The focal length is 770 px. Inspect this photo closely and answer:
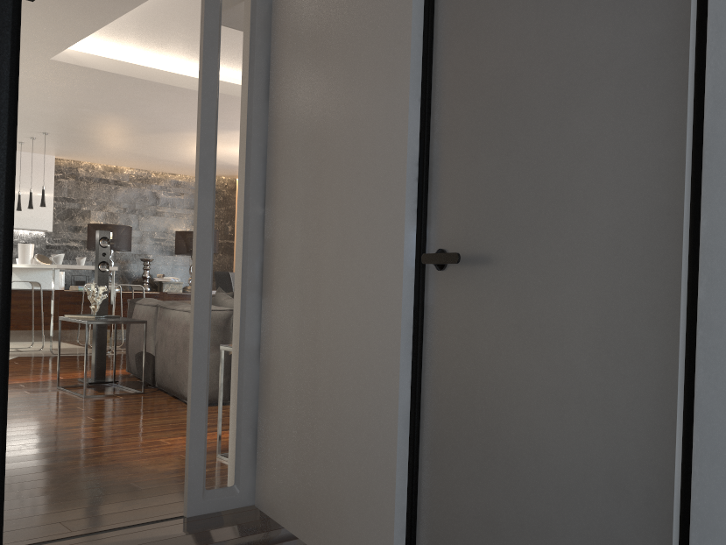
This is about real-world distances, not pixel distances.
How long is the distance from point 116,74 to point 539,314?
18.0 feet

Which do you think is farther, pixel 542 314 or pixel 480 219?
pixel 480 219

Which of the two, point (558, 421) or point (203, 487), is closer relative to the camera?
point (558, 421)

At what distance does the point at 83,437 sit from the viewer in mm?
4339

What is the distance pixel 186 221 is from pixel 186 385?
7332mm

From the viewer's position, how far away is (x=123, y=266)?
38.8ft

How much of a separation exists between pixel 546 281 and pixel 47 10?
4302 millimetres

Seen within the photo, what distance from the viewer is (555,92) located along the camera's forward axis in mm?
1689

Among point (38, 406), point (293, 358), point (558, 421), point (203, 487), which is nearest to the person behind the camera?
point (558, 421)

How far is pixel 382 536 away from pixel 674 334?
115 cm

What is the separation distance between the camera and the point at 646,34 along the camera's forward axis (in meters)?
1.47

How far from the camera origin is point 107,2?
4698mm

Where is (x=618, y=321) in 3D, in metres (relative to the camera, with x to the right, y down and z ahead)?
(0.51, 0.10, 1.50)

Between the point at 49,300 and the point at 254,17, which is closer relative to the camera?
the point at 254,17

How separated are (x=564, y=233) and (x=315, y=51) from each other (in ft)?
4.61

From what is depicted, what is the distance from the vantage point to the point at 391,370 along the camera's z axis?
85.3 inches

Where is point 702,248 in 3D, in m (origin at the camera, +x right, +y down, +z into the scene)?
(0.48, -0.03, 1.06)

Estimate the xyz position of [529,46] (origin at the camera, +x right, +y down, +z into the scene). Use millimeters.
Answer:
(388, -526, 1777)

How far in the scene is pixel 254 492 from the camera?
10.1 ft

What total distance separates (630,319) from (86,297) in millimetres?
10248

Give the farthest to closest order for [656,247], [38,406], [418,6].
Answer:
[38,406]
[418,6]
[656,247]

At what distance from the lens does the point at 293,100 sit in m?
2.88

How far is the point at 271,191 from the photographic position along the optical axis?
3036 mm
